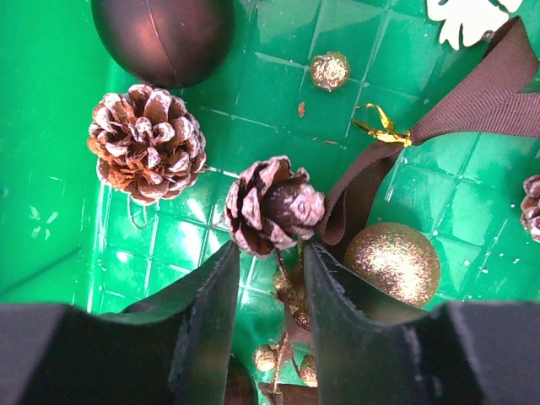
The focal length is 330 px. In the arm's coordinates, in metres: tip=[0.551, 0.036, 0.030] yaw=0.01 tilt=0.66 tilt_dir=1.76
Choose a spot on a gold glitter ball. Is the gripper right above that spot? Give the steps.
Gold glitter ball: at (392, 262)
Spot straight below the gripper: (269, 249)
Error right in the picture ≈ 0.049 m
Error up in the picture ≈ 0.004 m
Picture right, in the arm's axes = (cos(yaw), sin(yaw)) = (cos(0.01), sin(0.01)) = (1.000, 0.010)
Picture up, in the arm's axes = (-sin(yaw), cos(yaw)) = (-0.010, 1.000)
Move = error right × picture right + error up × picture up = 0.049 × (1.000, 0.010) + 0.004 × (-0.010, 1.000) = (0.049, 0.004) m
Goal = tip + move = (0.551, 0.036) + (0.049, 0.004) = (0.600, 0.040) m
Length of the move = √(0.049² + 0.004²) = 0.049 m
Lined up (within 0.02 m)? 0.049 ≥ 0.02, so no
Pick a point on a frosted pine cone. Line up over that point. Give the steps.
Frosted pine cone: at (272, 205)
Spot straight below the gripper: (269, 249)
Error right in the picture ≈ 0.003 m
Error up in the picture ≈ 0.025 m
Picture right, in the arm's axes = (cos(yaw), sin(yaw)) = (cos(0.01), sin(0.01)) = (1.000, 0.010)
Picture up, in the arm's axes = (-sin(yaw), cos(yaw)) = (-0.010, 1.000)
Move = error right × picture right + error up × picture up = 0.003 × (1.000, 0.010) + 0.025 × (-0.010, 1.000) = (0.003, 0.025) m
Goal = tip + move = (0.551, 0.036) + (0.003, 0.025) = (0.554, 0.061) m
Length of the move = √(0.003² + 0.025²) = 0.025 m
Lined up before moving (within 0.02 m)? 0.025 ≥ 0.02, so no
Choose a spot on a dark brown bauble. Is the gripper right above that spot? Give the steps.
Dark brown bauble: at (161, 35)
Spot straight below the gripper: (269, 249)
Error right in the picture ≈ -0.028 m
Error up in the picture ≈ 0.081 m
Picture right, in the arm's axes = (cos(yaw), sin(yaw)) = (cos(0.01), sin(0.01)) = (1.000, 0.010)
Picture up, in the arm's axes = (-sin(yaw), cos(yaw)) = (-0.010, 1.000)
Move = error right × picture right + error up × picture up = -0.028 × (1.000, 0.010) + 0.081 × (-0.010, 1.000) = (-0.029, 0.081) m
Goal = tip + move = (0.551, 0.036) + (-0.029, 0.081) = (0.522, 0.117) m
Length of the move = √((-0.029)² + 0.081²) = 0.086 m
Lined up (within 0.02 m)? 0.086 ≥ 0.02, so no
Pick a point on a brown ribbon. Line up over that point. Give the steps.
Brown ribbon: at (472, 101)
Spot straight below the gripper: (269, 249)
Error right in the picture ≈ 0.076 m
Error up in the picture ≈ 0.062 m
Picture right, in the arm's axes = (cos(yaw), sin(yaw)) = (cos(0.01), sin(0.01)) = (1.000, 0.010)
Picture up, in the arm's axes = (-sin(yaw), cos(yaw)) = (-0.010, 1.000)
Move = error right × picture right + error up × picture up = 0.076 × (1.000, 0.010) + 0.062 × (-0.010, 1.000) = (0.075, 0.063) m
Goal = tip + move = (0.551, 0.036) + (0.075, 0.063) = (0.626, 0.099) m
Length of the move = √(0.075² + 0.063²) = 0.098 m
Lined up before moving (within 0.02 m)? 0.098 ≥ 0.02, so no
